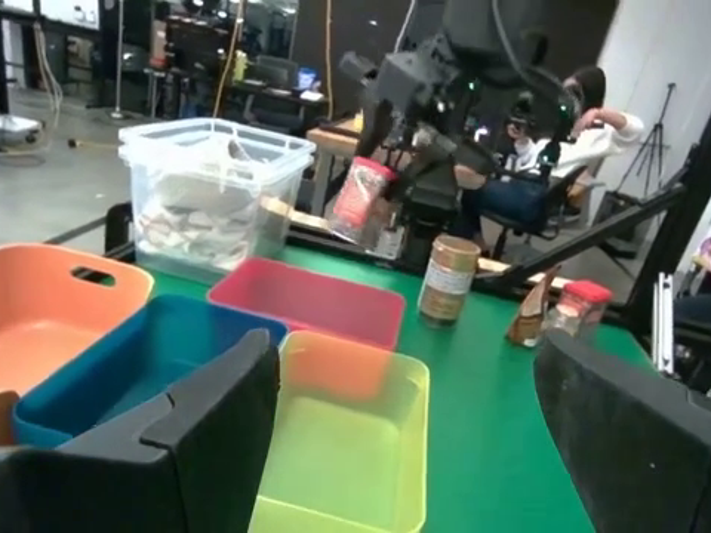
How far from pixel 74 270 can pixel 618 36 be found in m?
5.29

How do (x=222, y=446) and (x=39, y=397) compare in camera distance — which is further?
(x=39, y=397)

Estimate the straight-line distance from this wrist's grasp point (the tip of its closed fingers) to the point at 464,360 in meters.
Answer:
0.53

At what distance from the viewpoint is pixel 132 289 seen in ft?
1.52

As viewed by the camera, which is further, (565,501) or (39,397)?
(565,501)

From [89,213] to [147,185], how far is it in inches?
119.39

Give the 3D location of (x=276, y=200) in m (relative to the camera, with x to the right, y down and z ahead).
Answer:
(-0.109, -0.091, 0.665)

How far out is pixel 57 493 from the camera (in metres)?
0.04

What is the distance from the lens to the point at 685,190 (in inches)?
30.39

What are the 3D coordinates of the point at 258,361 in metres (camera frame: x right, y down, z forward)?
(-0.018, 0.017, 0.087)

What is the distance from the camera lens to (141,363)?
434 millimetres

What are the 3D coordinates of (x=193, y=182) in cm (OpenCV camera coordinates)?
(-19.6, -10.1, 58.3)

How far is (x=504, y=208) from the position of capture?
2880mm

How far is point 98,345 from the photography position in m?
0.38

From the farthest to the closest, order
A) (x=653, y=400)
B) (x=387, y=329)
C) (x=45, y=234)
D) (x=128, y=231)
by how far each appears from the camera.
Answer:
(x=45, y=234)
(x=128, y=231)
(x=387, y=329)
(x=653, y=400)

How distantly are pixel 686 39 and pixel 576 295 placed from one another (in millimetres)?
5030

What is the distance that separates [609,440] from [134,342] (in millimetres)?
419

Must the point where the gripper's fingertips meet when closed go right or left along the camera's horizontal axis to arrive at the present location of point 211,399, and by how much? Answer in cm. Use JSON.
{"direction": "left", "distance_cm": 3.3}

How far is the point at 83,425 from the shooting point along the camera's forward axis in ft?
1.18

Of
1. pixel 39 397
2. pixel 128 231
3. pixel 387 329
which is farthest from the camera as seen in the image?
pixel 128 231

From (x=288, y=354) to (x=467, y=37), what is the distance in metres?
0.31

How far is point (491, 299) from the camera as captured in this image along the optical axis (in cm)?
83.4

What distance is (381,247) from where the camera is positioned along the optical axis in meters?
0.84

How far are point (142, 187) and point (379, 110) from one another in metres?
0.32

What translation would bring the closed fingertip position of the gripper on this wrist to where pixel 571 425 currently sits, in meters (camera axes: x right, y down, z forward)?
(0.029, 0.009, -0.021)

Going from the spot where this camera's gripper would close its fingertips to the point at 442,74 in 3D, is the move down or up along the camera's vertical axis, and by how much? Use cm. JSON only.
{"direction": "up", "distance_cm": 19.0}
